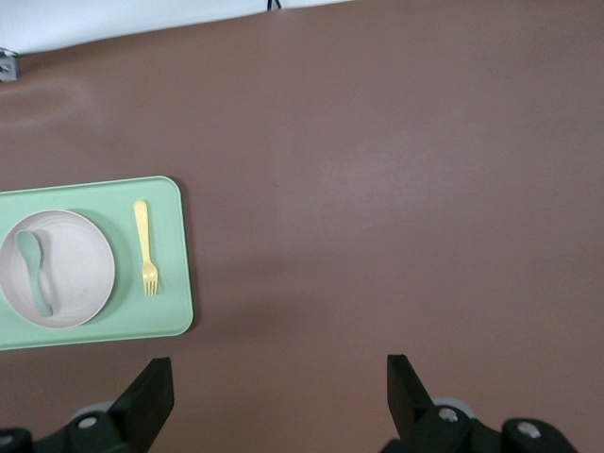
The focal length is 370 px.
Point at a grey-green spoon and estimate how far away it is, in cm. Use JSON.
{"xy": [28, 244], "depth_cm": 60.2}
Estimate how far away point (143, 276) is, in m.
0.609
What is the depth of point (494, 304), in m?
0.593
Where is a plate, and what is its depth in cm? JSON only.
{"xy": [78, 264], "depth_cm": 61.2}
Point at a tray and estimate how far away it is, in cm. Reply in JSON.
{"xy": [130, 315], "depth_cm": 61.3}
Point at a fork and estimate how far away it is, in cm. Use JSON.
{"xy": [149, 271], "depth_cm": 60.8}
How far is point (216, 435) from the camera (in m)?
0.619
